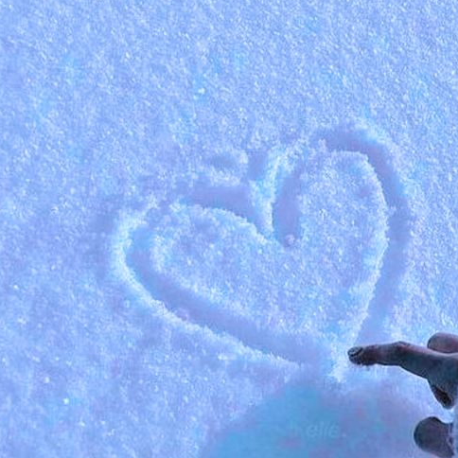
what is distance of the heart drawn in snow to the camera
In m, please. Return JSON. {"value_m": 1.25}
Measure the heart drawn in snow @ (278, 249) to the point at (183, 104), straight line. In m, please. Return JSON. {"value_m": 0.14}
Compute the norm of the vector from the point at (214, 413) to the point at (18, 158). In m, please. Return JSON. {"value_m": 0.26}
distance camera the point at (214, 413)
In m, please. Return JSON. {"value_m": 1.20}
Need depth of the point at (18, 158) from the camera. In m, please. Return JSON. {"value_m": 1.23}
